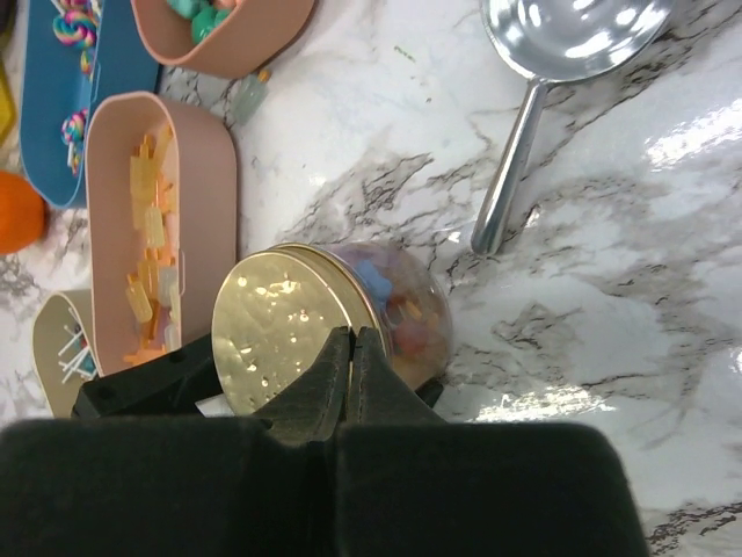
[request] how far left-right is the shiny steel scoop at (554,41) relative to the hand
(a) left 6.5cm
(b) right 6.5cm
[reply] b
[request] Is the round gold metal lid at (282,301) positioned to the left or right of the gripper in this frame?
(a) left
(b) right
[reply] a
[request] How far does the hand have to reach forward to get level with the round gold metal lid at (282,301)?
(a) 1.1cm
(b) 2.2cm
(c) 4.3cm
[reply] b
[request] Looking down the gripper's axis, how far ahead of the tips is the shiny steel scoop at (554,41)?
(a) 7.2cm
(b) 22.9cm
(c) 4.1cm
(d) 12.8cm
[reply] a
